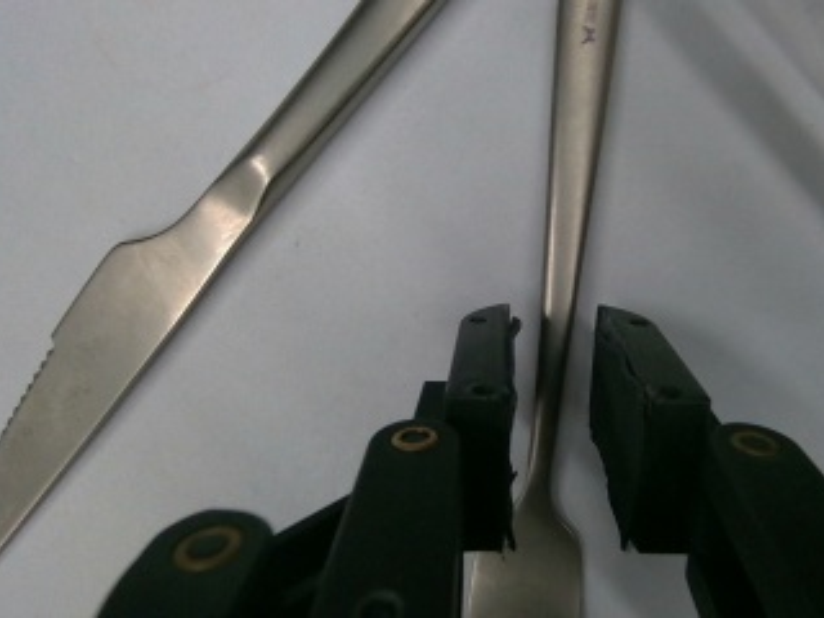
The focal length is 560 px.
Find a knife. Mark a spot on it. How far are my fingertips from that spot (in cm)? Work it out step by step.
Where the fingertips would meet: pixel (540, 341), depth ≈ 11.2 cm
Knife: pixel (153, 276), depth ≈ 11.8 cm
Forward = object depth - fingertip depth = 11.8 - 11.2 = 0.6 cm
Right of the fingertips ≈ -8.2 cm
Down from the fingertips ≈ -1.3 cm
Total distance = sqrt(forward^2 + right^2 + down^2) = sqrt(0.6^2 + (-8.2)^2 + (-1.3)^2) = 8.3 cm
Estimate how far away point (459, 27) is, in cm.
11.2
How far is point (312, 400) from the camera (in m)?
0.12
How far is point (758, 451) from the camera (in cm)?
6.6
